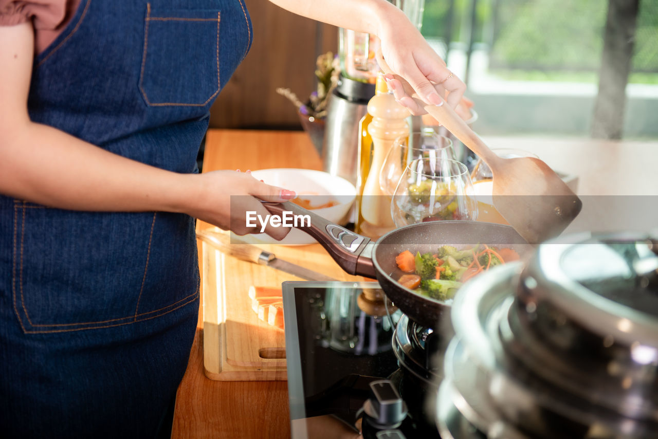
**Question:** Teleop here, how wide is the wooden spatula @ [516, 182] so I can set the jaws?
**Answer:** About 0.09 m.

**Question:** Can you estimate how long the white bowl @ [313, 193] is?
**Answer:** About 0.21 m.

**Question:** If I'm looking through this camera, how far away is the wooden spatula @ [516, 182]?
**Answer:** About 1.26 m.

